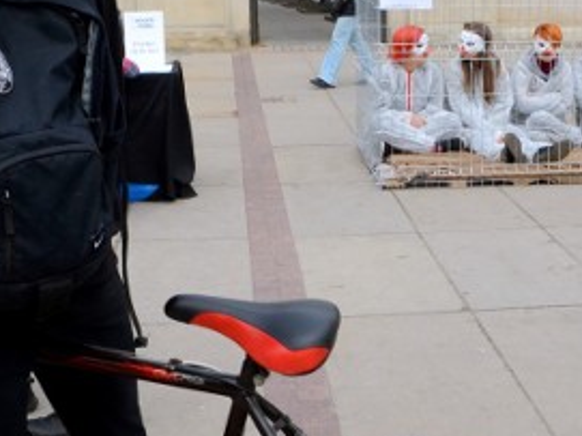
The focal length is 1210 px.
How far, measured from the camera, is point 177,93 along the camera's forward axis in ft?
23.7

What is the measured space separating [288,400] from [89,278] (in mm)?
2188

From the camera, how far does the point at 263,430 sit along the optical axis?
232 centimetres

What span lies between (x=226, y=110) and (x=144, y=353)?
611cm

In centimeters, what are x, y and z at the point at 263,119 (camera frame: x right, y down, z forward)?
(-24, -85, 1034)

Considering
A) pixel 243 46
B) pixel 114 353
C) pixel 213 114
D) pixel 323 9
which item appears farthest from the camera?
pixel 323 9

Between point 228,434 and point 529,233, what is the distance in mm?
4357

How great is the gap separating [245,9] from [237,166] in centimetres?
721

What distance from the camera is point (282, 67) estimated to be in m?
13.9

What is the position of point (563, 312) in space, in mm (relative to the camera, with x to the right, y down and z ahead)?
(1193, 414, 5228)

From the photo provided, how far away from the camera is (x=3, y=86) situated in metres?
2.04

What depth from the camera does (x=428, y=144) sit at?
26.0ft

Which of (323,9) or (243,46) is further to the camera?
(323,9)

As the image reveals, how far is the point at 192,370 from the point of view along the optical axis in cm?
239

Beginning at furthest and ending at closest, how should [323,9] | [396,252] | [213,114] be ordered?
[323,9], [213,114], [396,252]

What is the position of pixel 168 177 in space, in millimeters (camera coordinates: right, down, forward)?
(-735, -247, 7323)

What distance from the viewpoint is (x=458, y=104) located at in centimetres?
794

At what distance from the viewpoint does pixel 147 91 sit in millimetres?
7217

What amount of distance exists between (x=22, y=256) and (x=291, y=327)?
509 mm

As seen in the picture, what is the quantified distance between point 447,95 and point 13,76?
6.17 m

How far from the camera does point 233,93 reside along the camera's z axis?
11.9 m

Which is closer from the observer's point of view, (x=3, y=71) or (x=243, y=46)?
(x=3, y=71)
